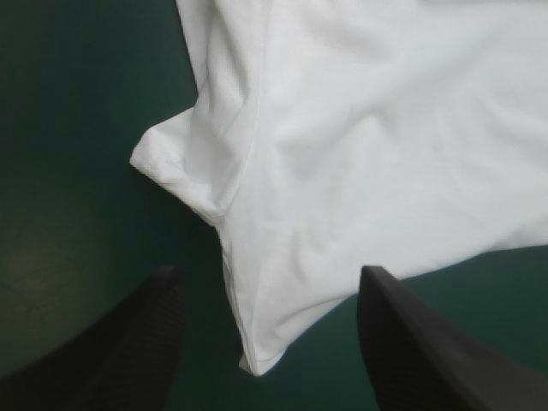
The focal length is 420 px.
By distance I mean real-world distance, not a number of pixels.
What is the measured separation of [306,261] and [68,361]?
0.18 metres

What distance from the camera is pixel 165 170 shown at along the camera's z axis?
22.1cm

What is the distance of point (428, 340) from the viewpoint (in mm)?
80

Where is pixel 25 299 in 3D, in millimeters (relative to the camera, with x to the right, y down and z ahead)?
(-132, 62, 230)

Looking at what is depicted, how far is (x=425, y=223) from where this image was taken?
25.5cm

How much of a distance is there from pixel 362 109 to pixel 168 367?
0.19 m

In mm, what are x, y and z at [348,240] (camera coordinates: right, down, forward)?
(46, 33, 249)

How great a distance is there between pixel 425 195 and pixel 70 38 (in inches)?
8.67

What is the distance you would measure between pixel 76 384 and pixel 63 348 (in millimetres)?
15

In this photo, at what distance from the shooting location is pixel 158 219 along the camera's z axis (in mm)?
238

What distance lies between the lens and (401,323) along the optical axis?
0.288ft

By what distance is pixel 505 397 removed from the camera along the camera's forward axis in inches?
2.41

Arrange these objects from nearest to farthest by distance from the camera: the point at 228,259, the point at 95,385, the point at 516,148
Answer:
the point at 95,385 < the point at 228,259 < the point at 516,148

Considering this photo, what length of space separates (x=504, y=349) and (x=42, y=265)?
27.5cm

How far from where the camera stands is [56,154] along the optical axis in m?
0.23

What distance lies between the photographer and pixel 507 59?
0.855 ft

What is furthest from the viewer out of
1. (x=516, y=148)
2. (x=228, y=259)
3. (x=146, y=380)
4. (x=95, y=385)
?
(x=516, y=148)

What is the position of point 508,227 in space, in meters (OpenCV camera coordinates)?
(0.145, 0.026, 0.261)

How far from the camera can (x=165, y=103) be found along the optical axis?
0.780 ft

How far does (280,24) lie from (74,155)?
0.14m

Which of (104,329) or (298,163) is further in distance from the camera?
(298,163)

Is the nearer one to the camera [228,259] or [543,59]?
[228,259]

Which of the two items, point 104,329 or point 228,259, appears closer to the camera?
point 104,329
